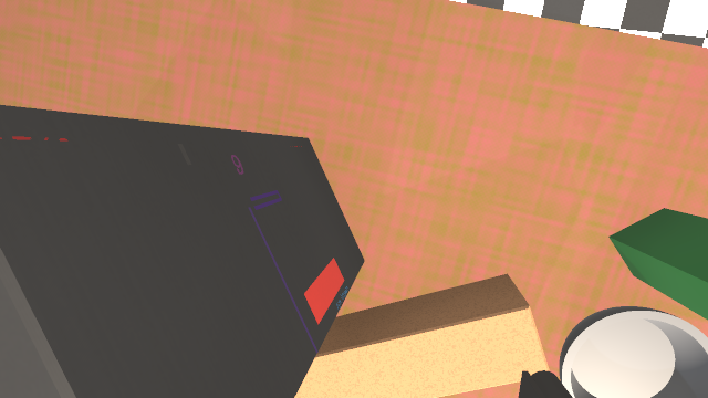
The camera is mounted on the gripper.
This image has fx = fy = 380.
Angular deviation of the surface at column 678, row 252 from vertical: 0°
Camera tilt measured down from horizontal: 77°
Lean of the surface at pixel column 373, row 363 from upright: 90°
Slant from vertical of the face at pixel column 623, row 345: 90°
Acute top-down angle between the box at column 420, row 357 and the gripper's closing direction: 20°
